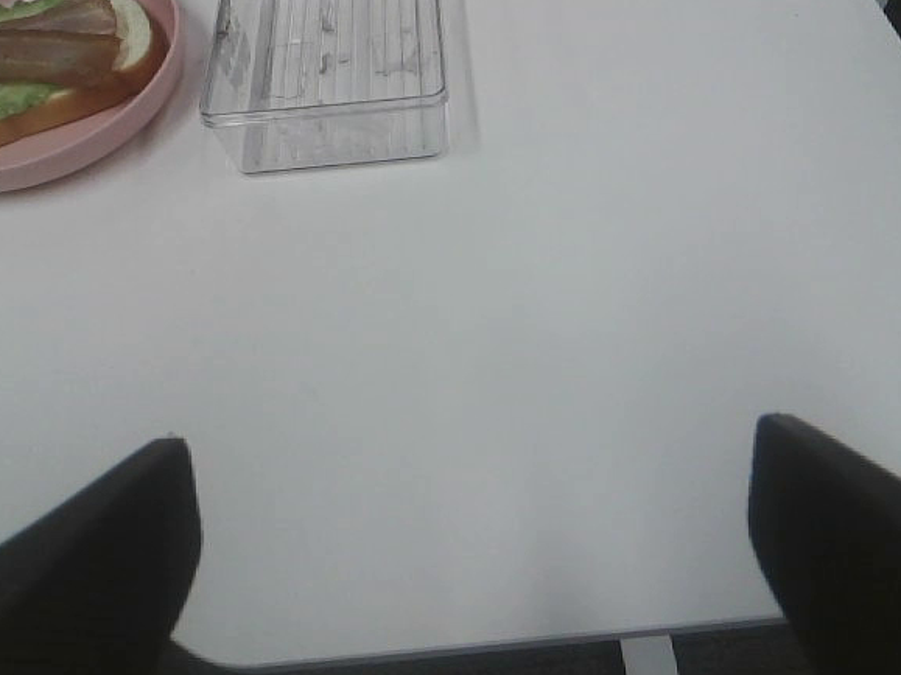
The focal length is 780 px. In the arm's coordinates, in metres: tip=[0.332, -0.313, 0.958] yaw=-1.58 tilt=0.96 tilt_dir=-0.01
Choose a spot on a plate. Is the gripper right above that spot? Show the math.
Plate: at (42, 157)
Going straight down, the gripper lands: below the image
Error right in the image ≈ -0.222 m
Error up in the image ≈ 0.258 m
Image right, in the arm's axes = (cos(yaw), sin(yaw)) = (cos(-1.58), sin(-1.58)) = (-0.009, -1.000)
Image up, in the arm's axes = (-sin(yaw), cos(yaw)) = (1.000, -0.009)
Move = error right × image right + error up × image up = -0.222 × (-0.009, -1.000) + 0.258 × (1.000, -0.009) = (0.260, 0.220) m
New position = tip + move = (0.332, -0.313) + (0.260, 0.220) = (0.592, -0.093) m
Distance to move = √(0.260² + 0.220²) = 0.341 m
Lined up (within 0.02 m)? 0.341 ≥ 0.02, so no
